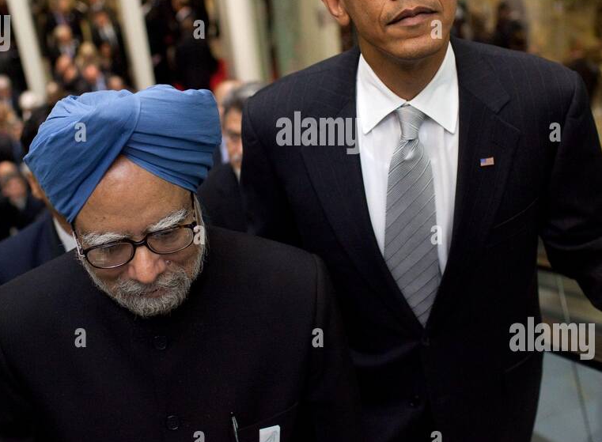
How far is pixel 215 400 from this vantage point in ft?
5.45

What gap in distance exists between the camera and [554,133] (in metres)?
1.76

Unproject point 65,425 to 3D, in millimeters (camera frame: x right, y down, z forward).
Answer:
(-485, 418, 1687)

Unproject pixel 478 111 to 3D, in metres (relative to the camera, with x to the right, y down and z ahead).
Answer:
(0.41, -0.25, 1.80)

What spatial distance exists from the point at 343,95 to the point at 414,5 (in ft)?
1.13

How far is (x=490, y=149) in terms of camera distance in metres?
1.79

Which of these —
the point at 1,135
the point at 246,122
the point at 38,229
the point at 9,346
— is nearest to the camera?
the point at 9,346

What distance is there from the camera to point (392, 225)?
1839 mm

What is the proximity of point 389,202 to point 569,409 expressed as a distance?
1.41 meters

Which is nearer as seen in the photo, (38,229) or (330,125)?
(330,125)

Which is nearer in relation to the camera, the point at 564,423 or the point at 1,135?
the point at 564,423

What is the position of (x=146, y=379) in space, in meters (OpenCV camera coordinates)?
(-0.31, 0.32, 1.66)

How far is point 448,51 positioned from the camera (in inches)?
72.3

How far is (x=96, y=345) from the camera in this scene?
166 cm

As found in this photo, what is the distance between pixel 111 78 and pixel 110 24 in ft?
4.65

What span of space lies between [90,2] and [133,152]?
12447 millimetres

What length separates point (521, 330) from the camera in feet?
6.61

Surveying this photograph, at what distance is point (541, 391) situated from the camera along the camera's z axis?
2.62 m

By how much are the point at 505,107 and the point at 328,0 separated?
0.48 m

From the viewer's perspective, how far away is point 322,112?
6.16ft

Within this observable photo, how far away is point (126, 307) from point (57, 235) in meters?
1.19

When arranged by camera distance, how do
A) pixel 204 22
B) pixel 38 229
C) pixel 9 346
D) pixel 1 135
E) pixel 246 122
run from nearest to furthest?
pixel 9 346 < pixel 246 122 < pixel 38 229 < pixel 1 135 < pixel 204 22
